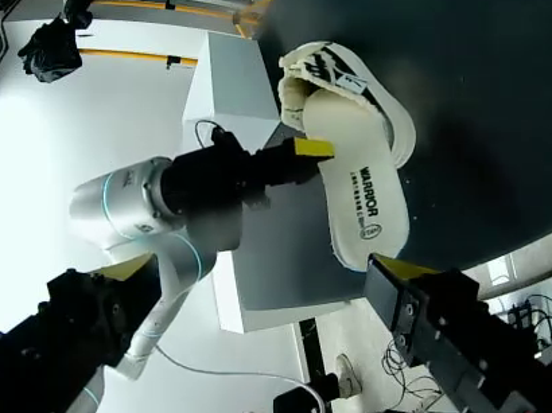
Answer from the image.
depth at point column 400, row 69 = 28.5 cm
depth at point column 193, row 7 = 175.1 cm
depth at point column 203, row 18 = 196.1 cm
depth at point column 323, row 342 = 170.4 cm
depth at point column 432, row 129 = 25.9 cm
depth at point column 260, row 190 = 32.0 cm
